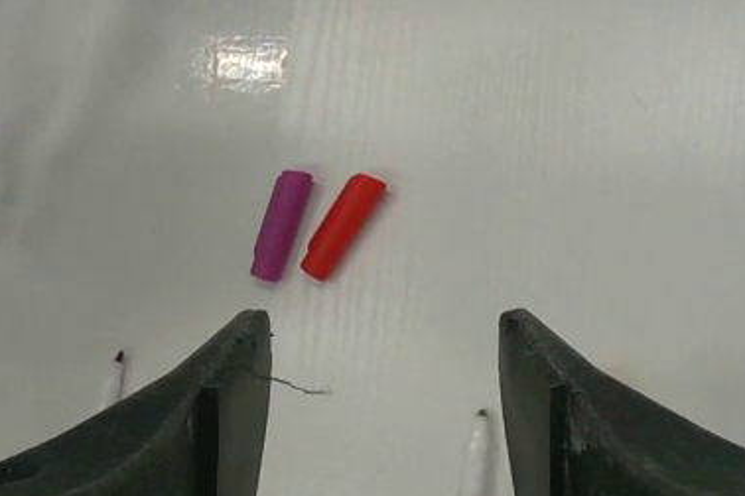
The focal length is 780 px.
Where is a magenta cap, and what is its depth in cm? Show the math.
Pixel: (290, 193)
Edges: (263, 277), (298, 171)
Span in the image = sqrt((298 - 263)^2 + (277 - 171)^2) = 112 px
Actual span: about 4.1 cm
Distance = focal length * actual span / span in the image = 780 * 4.1 / 112 = 28.6 cm
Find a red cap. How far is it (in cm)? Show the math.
Pixel: (361, 195)
Edges: (310, 272), (373, 177)
Span in the image = sqrt((373 - 310)^2 + (272 - 177)^2) = 114 px
Actual span: about 4.0 cm
Distance = focal length * actual span / span in the image = 780 * 4.0 / 114 = 27.4 cm
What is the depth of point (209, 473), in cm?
9.7
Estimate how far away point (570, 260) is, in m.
0.255
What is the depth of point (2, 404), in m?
0.317
